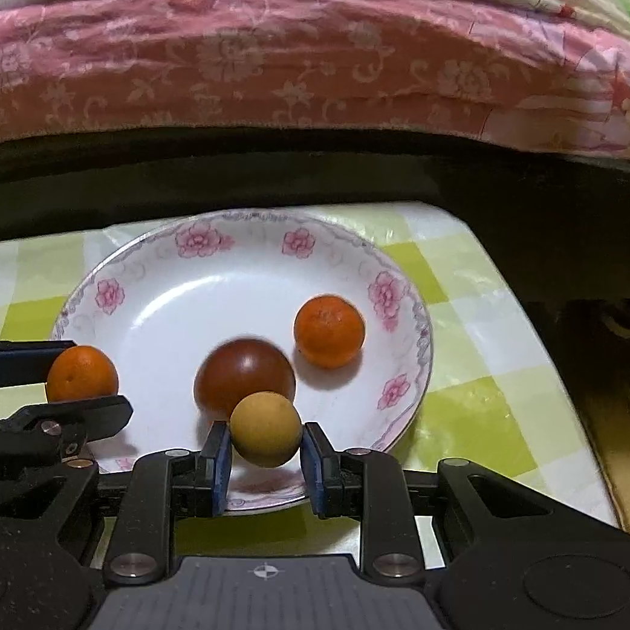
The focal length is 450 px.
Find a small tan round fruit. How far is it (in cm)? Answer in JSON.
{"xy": [266, 428], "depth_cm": 13.7}
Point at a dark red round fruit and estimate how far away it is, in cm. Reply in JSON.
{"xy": [245, 378], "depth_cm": 17.2}
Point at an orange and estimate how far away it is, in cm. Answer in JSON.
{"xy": [83, 373], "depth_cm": 16.2}
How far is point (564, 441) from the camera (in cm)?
18.1
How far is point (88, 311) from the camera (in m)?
0.22
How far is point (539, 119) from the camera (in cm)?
26.7
